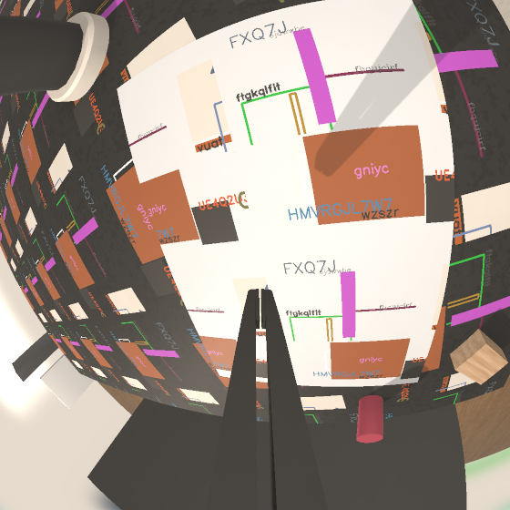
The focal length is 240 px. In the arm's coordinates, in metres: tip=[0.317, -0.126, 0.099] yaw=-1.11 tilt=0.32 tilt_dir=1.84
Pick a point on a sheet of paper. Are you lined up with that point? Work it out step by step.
Sheet of paper: pixel (304, 185)
Where the gripper would land: (278, 255)
Offset right in the image ≈ 0.013 m
Offset up in the image ≈ 0.047 m
Image right, in the arm's axes = (cos(yaw), sin(yaw)) = (cos(-1.11), sin(-1.11)) = (0.445, -0.896)
Image up, in the arm's axes = (-sin(yaw), cos(yaw)) = (0.896, 0.445)
Move = offset right × image right + offset up × image up = 0.013 × (0.445, -0.896) + 0.047 × (0.896, 0.445) = (0.048, 0.009) m
New position = tip + move = (0.317, -0.126) + (0.048, 0.009) = (0.365, -0.117) m
Distance to move = √(0.048² + 0.009²) = 0.049 m
Lined up (within 0.02 m)? 0.049 ≥ 0.02, so no
